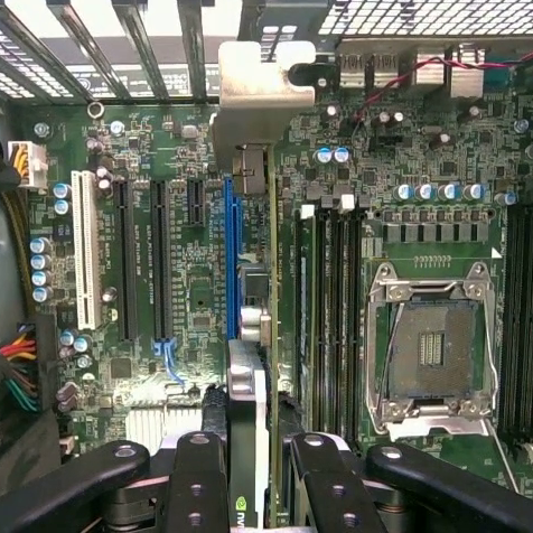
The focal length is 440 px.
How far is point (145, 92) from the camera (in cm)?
22.9
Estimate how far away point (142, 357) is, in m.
0.256
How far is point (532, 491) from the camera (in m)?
0.271
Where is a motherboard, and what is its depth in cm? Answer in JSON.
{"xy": [178, 152], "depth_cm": 24.7}
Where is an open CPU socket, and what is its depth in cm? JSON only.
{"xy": [432, 347], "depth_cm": 25.9}
